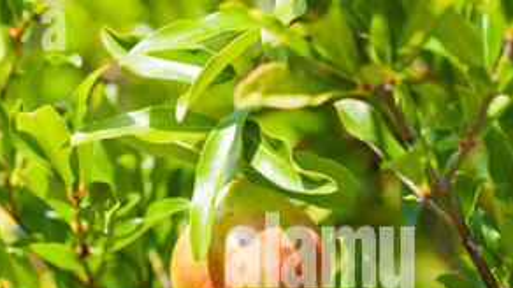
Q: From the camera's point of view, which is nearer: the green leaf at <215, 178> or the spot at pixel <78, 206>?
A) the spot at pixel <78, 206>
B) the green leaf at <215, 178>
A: B
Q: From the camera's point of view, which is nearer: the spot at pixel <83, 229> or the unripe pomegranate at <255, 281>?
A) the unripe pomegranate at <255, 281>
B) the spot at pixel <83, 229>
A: A
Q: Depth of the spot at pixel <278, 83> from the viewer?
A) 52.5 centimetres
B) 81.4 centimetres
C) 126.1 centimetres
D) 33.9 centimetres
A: A
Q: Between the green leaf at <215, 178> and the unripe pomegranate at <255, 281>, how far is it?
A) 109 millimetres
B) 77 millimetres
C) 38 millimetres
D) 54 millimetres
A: D
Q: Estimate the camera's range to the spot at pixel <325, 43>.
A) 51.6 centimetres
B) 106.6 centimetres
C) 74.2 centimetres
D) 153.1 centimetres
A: A
